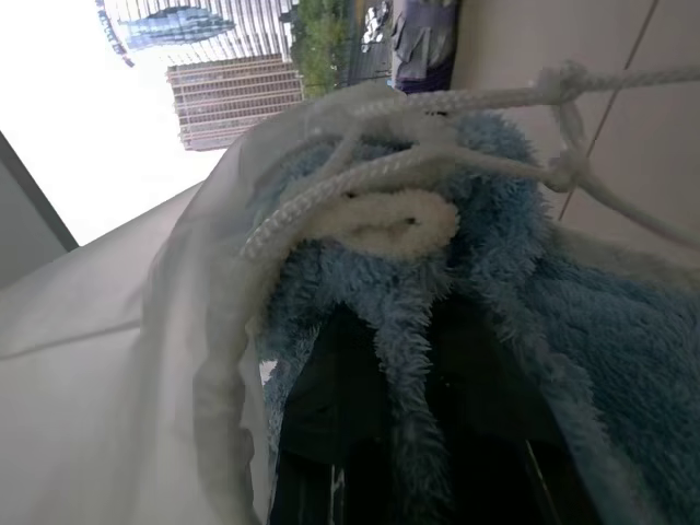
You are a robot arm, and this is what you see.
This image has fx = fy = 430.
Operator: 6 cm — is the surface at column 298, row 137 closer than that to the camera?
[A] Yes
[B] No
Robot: [B] No
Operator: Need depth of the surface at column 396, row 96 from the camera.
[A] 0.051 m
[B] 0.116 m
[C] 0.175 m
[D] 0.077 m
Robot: [D] 0.077 m
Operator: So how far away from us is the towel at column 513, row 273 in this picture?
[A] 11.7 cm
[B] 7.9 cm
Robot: [B] 7.9 cm
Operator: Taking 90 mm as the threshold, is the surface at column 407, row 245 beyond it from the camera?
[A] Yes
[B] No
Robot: [B] No
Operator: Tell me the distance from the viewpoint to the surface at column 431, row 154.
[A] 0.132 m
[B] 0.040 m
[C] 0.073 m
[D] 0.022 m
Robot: [C] 0.073 m
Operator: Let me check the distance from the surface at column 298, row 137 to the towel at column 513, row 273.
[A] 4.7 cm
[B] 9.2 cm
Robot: [A] 4.7 cm
